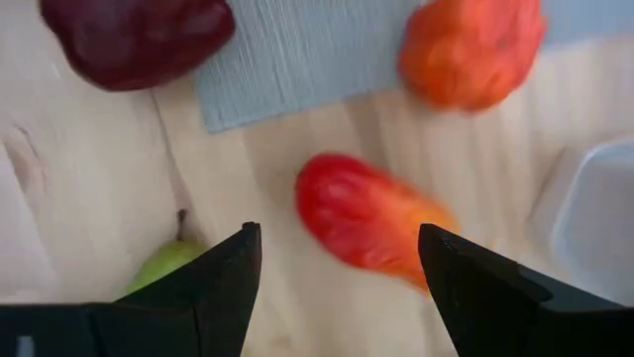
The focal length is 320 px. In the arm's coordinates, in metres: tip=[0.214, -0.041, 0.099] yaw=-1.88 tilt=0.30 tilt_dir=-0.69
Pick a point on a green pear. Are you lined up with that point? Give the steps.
Green pear: pixel (181, 251)
Where the gripper would land: (318, 204)
Offset right in the image ≈ -0.083 m
Offset up in the image ≈ -0.033 m
Image right, in the arm's axes = (cos(yaw), sin(yaw)) = (cos(-1.88), sin(-1.88)) = (-0.304, -0.953)
Image up, in the arm's axes = (-sin(yaw), cos(yaw)) = (0.953, -0.304)
Move = offset right · image right + offset up · image up = -0.083 · (-0.304, -0.953) + (-0.033) · (0.953, -0.304) = (-0.006, 0.089) m
Goal = tip + move = (0.214, -0.041) + (-0.006, 0.089) = (0.208, 0.048) m
Length of the move = √((-0.006)² + 0.089²) = 0.089 m
Lined up (within 0.02 m)? 0.089 ≥ 0.02, so no
